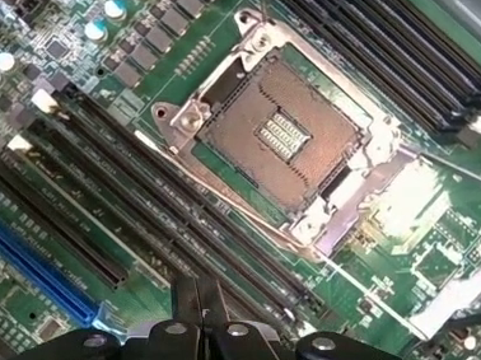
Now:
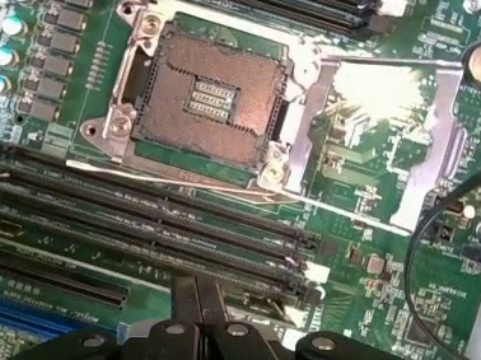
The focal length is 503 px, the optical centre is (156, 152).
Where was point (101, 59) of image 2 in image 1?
[200, 52]
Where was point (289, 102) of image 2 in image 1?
[352, 170]
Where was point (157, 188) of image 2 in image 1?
[197, 193]
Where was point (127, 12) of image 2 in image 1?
[243, 20]
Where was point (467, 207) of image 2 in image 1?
[470, 338]
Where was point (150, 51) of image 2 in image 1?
[248, 66]
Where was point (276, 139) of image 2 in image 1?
[325, 197]
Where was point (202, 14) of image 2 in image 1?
[310, 55]
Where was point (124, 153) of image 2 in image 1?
[182, 146]
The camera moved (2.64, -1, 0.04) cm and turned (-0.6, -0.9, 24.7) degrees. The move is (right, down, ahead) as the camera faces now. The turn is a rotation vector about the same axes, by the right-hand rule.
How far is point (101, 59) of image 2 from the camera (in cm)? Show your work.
Same point in image 1: (200, 52)
Lens distortion: small
Without the rotation = (200, 52) rotated by (0.6, 0.9, -24.7) degrees = (161, 36)
Disparity in x = 161 - 101 = 60 px
Pixels from centre = 161 - 156 = 5 px
Depth = (focal length × move right - pixels from centre × move ahead) / disparity = (503 × 2.64 - 5 × 0.04) / 60 = (1327.92 - 0.2) / 60 = 1327.72 / 60 = 22.1 cm
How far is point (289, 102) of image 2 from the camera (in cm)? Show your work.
Same point in image 1: (352, 170)
Lens distortion: small
Without the rotation = (352, 170) rotated by (0.6, 0.9, -24.7) degrees = (349, 79)
Disparity in x = 349 - 289 = 60 px
Pixels from centre = 349 - 156 = 193 px
Depth = (focal length × move right - pixels from centre × move ahead) / disparity = (503 × 2.64 - 193 × 0.04) / 60 = (1327.92 - 7.72) / 60 = 1320.2 / 60 = 22.0 cm
